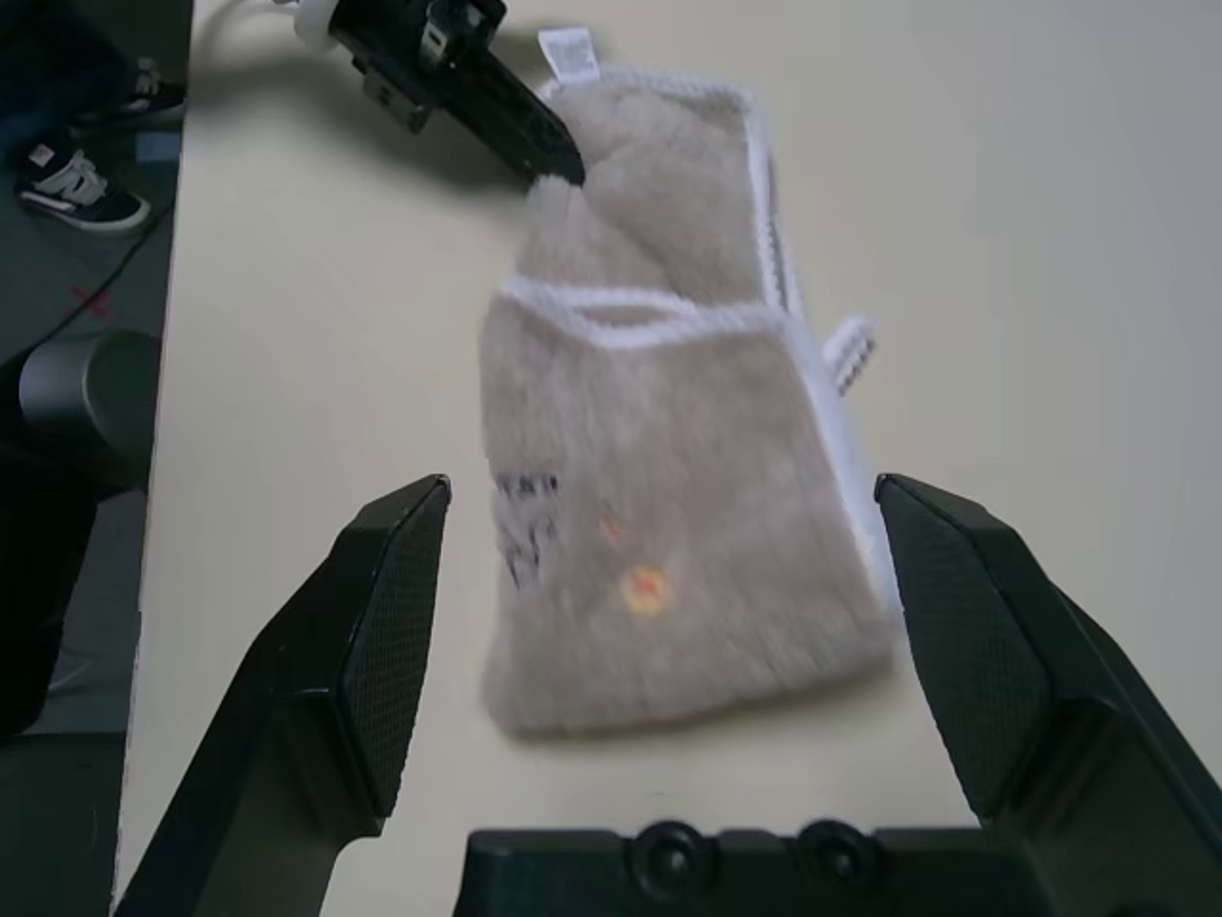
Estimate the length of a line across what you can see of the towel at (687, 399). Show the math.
True size ≈ 14.1 cm
Edge pixels: (482, 401), (839, 399)
Size in the image = √((839 - 482)² + (401 - 399)²) = 357 px
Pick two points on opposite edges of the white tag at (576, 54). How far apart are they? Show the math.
True size ≈ 2.4 cm
Edge pixels: (548, 61), (593, 50)
Size in the image = √((593 - 548)² + (61 - 50)²) = 46 px
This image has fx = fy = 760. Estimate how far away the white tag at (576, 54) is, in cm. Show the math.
Depth = focal length × true size / size in the image = 760 × 2.4 / 46 = 39.7 cm
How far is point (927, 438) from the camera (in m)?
0.287
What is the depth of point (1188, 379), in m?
0.285
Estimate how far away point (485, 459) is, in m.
0.295
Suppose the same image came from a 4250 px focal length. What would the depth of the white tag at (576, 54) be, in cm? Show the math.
Depth = focal length × true size / size in the image = 4250 × 2.4 / 46 = 221.7 cm
